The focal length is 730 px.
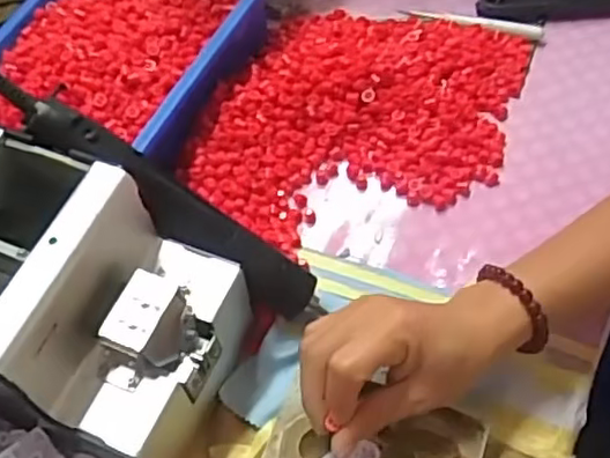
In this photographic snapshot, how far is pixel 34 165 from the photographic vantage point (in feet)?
1.337

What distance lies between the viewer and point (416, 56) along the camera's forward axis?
1.934ft

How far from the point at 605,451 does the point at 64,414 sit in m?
0.365

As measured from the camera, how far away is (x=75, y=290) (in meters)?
0.368

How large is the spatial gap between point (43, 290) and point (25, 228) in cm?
11.6

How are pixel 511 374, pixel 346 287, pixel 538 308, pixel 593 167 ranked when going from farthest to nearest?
pixel 593 167
pixel 346 287
pixel 511 374
pixel 538 308

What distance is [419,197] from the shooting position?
1.751 feet

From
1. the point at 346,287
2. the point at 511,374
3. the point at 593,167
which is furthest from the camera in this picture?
the point at 593,167

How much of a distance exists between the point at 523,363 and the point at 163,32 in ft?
1.155

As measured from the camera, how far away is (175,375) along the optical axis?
389 mm

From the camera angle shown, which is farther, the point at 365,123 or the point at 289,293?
the point at 365,123

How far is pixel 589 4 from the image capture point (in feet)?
2.128

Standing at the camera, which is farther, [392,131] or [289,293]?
[392,131]

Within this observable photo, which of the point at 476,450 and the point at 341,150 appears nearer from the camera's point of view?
the point at 476,450

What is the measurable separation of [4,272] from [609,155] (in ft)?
1.410

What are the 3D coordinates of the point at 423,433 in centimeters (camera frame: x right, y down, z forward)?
(6.7, 11.6, 41.2)

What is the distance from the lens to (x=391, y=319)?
37.2cm

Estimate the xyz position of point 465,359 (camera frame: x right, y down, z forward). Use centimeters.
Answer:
(8.3, 6.8, 38.0)

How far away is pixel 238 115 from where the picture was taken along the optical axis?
0.551m

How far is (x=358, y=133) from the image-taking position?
0.565 meters

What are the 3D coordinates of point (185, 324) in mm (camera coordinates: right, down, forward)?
(-66, 52, 395)

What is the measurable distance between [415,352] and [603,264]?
12.6 cm

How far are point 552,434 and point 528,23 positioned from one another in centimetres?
35.3
